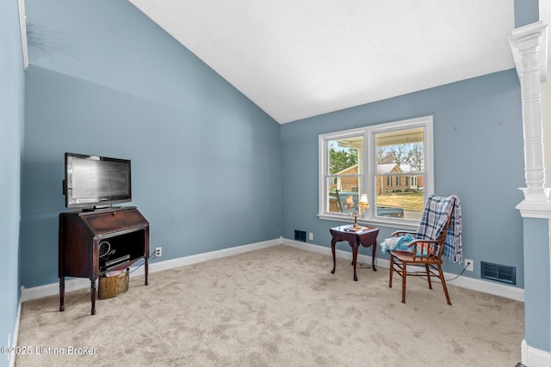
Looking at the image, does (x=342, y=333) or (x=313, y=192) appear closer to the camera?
(x=342, y=333)

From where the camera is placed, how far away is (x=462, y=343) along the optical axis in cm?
196

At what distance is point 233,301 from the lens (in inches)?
105

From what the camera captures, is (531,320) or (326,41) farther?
(326,41)

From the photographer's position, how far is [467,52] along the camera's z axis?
2756 millimetres

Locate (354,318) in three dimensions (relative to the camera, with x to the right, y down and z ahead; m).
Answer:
(0.68, 1.17, 2.30)

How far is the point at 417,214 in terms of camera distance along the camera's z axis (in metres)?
3.59

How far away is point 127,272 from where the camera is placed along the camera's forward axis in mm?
2896

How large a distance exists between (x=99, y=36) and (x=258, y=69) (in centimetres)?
201

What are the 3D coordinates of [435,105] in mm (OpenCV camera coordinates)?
(1983, -973, 3311)

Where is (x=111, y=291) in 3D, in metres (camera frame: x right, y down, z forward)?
(-1.68, 1.11, 2.73)

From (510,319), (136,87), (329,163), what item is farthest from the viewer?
(329,163)

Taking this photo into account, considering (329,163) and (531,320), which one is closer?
(531,320)

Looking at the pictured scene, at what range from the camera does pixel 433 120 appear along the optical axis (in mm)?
3322

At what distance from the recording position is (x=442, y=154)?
3.25 m

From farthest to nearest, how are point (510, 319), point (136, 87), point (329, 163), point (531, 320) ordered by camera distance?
point (329, 163), point (136, 87), point (510, 319), point (531, 320)

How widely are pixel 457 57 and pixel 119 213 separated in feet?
12.9

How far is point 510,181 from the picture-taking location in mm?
2762

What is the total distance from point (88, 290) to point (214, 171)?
2.19m

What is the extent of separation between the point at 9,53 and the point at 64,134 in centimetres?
162

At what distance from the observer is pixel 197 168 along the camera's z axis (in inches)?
159

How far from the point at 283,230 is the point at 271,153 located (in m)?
1.52

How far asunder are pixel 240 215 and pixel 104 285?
7.43 ft
